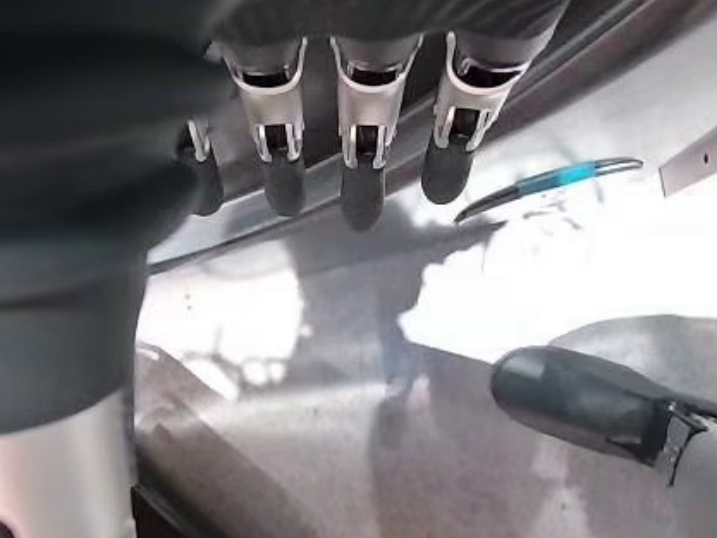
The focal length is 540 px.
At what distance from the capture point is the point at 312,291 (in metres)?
0.597

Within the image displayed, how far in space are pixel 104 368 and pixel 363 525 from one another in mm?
583

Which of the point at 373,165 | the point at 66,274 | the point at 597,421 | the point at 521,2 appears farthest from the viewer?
the point at 597,421

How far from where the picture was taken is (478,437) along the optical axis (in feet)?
1.815

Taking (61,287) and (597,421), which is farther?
(597,421)

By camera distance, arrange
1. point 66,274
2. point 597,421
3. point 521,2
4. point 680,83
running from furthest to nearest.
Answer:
point 597,421, point 680,83, point 521,2, point 66,274

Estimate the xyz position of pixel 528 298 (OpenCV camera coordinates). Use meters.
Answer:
(0.161, 0.030, 0.545)

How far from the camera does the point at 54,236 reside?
52 mm

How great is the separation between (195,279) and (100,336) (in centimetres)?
59.1

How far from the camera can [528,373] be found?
1.728 feet

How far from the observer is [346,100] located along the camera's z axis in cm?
15.3

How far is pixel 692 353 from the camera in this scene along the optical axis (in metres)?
0.511

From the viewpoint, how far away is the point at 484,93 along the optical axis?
0.457ft

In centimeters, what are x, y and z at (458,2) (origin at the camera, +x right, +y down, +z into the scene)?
(1.3, -3.6, 8.4)

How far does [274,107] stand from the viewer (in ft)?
0.498

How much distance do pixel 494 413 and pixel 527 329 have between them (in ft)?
0.294

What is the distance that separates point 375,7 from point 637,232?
0.503 metres

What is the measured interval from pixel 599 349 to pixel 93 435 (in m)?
0.534

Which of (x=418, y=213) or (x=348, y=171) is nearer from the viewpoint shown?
(x=348, y=171)

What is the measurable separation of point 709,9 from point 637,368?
400 mm

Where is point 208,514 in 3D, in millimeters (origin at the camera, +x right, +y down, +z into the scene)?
(-183, 303, 622)

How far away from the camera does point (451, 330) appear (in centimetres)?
56.2

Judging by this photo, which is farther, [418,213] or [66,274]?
[418,213]
